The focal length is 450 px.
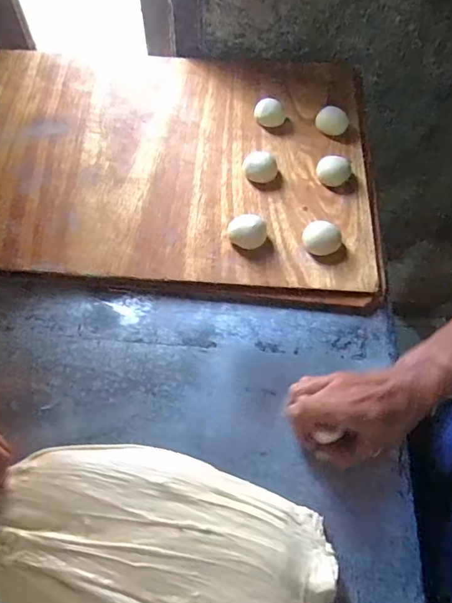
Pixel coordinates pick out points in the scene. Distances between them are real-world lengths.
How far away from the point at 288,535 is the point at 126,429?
182 millimetres

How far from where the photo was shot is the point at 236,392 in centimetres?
48.9

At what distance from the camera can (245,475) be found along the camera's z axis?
453 millimetres

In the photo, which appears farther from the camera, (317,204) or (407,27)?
(407,27)

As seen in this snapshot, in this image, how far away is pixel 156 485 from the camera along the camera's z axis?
0.423m

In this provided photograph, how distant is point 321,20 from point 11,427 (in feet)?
2.353

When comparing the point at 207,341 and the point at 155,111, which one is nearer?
the point at 207,341

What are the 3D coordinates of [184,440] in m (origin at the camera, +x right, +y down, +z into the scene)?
(-0.042, 0.139, 0.465)

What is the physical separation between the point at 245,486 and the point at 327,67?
68.6 centimetres

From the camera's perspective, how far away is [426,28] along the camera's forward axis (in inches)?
26.48

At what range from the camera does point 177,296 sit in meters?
0.539

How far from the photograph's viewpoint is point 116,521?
1.334 ft

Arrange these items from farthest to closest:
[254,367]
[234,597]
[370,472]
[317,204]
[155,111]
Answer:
[155,111], [317,204], [254,367], [370,472], [234,597]

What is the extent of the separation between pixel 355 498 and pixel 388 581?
67 millimetres

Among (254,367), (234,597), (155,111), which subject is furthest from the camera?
(155,111)

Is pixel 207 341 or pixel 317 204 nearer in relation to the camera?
pixel 207 341

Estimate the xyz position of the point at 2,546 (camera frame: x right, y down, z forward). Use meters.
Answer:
(-0.193, 0.209, 0.397)

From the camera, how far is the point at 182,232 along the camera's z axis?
562 mm

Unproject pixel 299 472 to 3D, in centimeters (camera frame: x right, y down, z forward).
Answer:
(7.1, 16.6, 45.5)

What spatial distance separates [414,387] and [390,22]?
56.9 cm

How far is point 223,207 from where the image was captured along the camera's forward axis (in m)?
0.582

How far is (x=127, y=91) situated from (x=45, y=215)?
0.983ft

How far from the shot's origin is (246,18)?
691 millimetres
